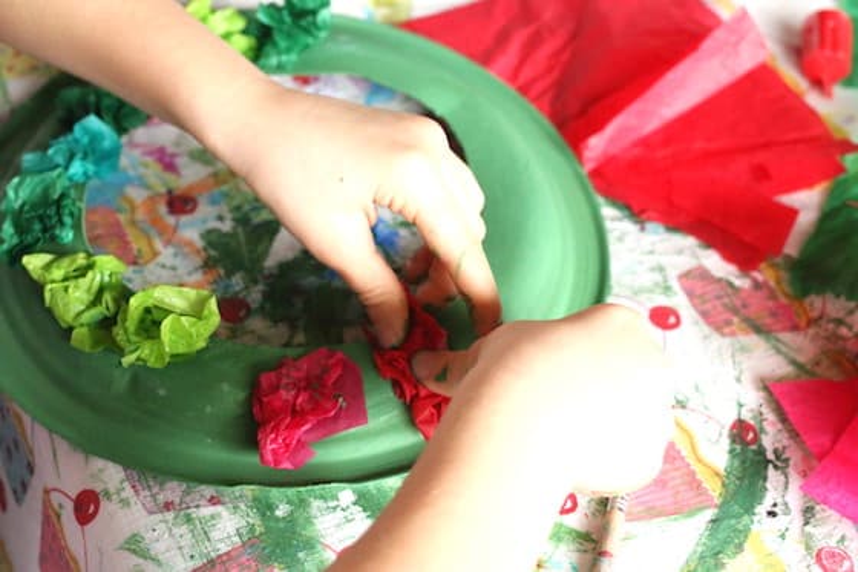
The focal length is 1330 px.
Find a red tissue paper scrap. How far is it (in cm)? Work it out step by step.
Pixel: (403, 373)
Edges: (406, 290), (423, 437)
Size in pixels = √((423 − 406)² + (437 − 290)²) = 148 px
Real size ≈ 5.3 cm
Depth = focal length × real size ÷ size in pixels = 1330 × 5.3 ÷ 148 = 47.6 cm
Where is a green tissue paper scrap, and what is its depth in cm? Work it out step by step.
Pixel: (166, 324)
Edges: (117, 342), (216, 305)
Size in pixels = √((216 − 117)² + (342 − 305)²) = 106 px
Real size ≈ 3.7 cm
Depth = focal length × real size ÷ size in pixels = 1330 × 3.7 ÷ 106 = 46.4 cm
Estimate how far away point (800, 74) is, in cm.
61.6
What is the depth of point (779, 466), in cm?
49.1
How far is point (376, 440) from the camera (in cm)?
47.4
